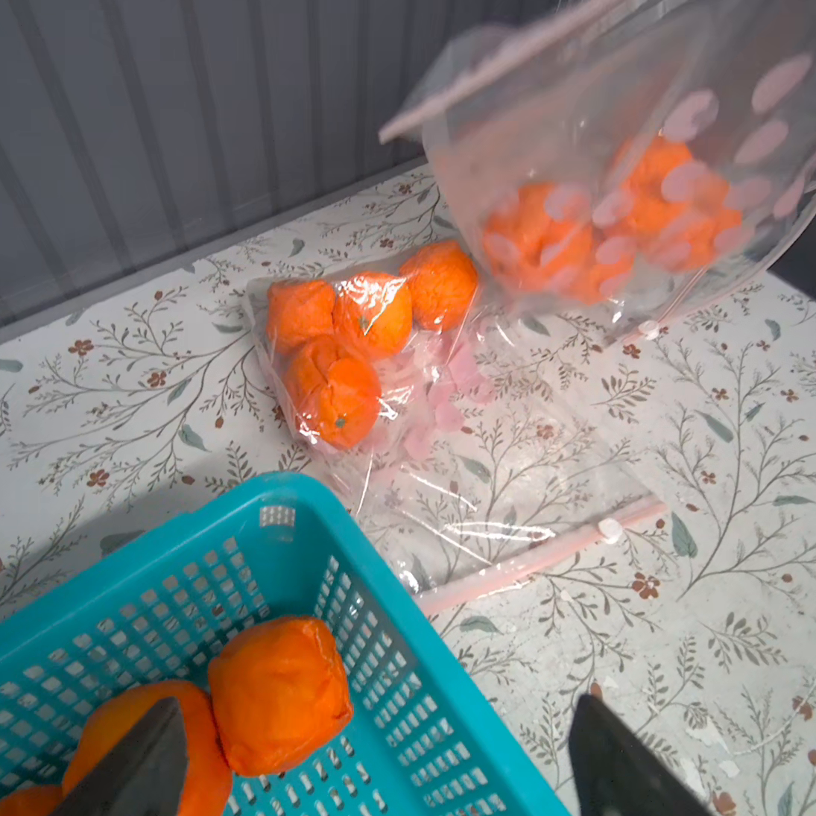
How far is the teal basket at (x=422, y=798) away from the orange at (x=278, y=674)?
=> 102 millimetres
For a 90 millimetres opening, is the orange at (x=278, y=674) narrow enough?
=> yes
what depth is the teal basket at
=> 261 millimetres
